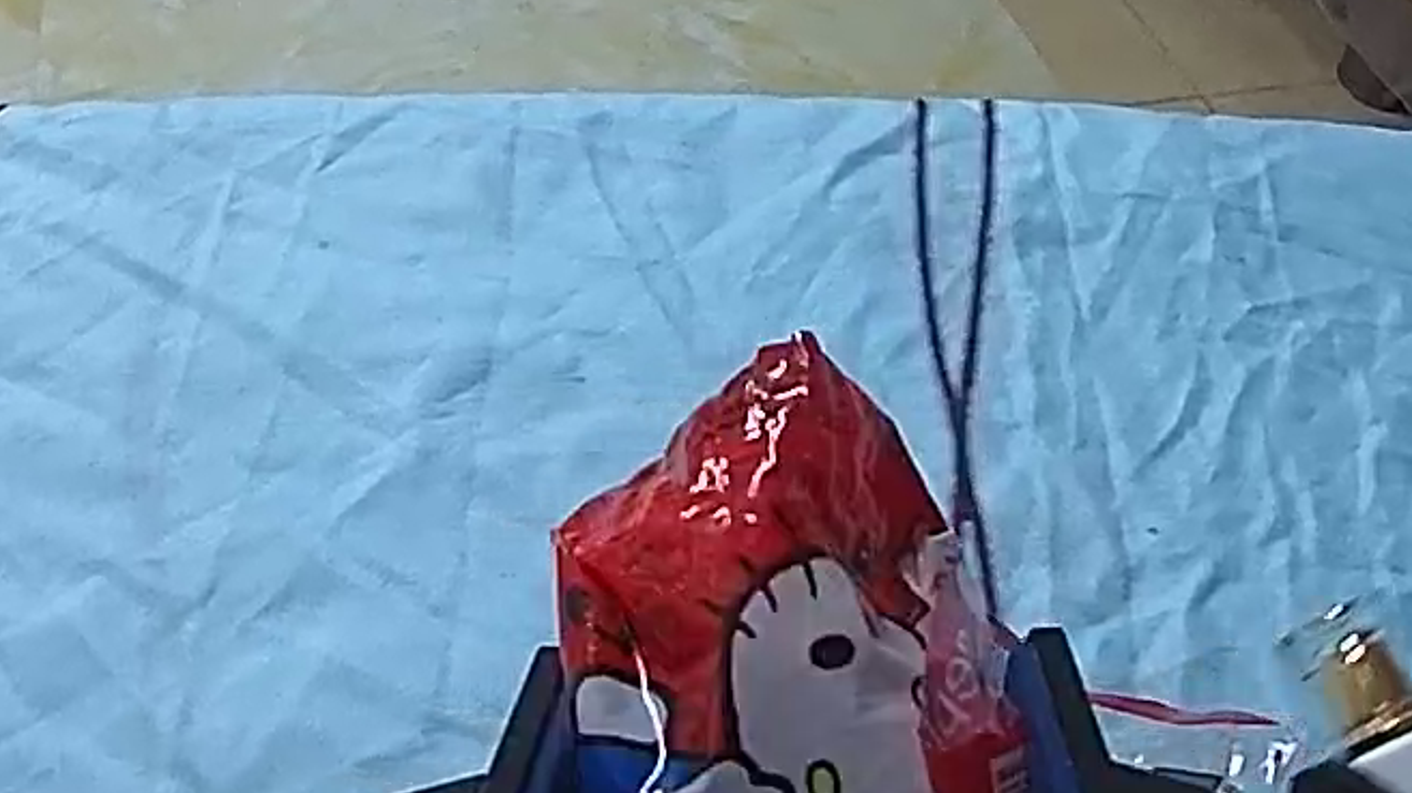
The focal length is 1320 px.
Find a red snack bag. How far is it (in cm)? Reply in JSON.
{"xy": [796, 740], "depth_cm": 10.2}
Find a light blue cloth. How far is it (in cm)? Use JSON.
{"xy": [175, 566], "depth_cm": 18.9}
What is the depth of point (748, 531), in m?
0.11
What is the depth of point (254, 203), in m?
0.24
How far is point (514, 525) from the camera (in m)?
0.20
